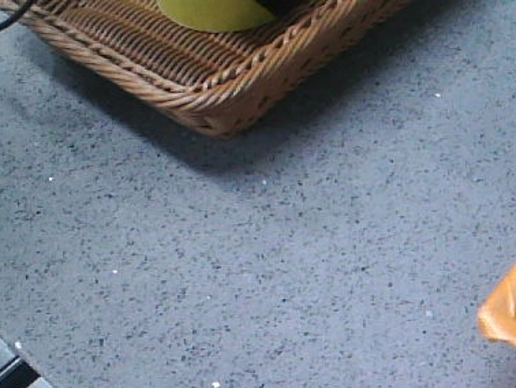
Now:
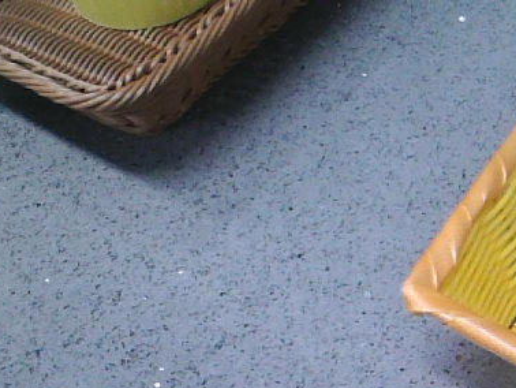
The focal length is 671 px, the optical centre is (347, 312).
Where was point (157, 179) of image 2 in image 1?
[228, 182]
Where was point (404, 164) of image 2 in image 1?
[473, 187]
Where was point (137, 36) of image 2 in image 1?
[218, 39]
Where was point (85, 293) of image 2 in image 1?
[151, 287]
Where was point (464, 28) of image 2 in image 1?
out of view
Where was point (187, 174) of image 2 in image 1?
[257, 179]
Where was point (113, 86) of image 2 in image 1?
[199, 88]
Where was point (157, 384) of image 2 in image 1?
[216, 384]
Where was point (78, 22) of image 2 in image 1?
[161, 21]
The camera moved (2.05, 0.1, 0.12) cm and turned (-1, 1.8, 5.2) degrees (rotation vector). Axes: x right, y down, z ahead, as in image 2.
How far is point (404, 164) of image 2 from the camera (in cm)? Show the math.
In image 1: (473, 187)
Lens distortion: small
Without the rotation = (473, 187) rotated by (1, -1.8, -5.2) degrees = (439, 166)
Parallax in x = 439 - 404 = 35 px
Pixels from centre = 439 - 347 = 92 px
Depth = (focal length × move right - pixels from centre × move ahead) / parallax = (671 × 2.05 - 92 × 0.12) / 35 = (1375.55 - 11.04) / 35 = 1364.51 / 35 = 39.0 cm
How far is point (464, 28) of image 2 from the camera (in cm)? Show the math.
In image 1: out of view, so can't triangulate
Depth ≈ 45.7 cm
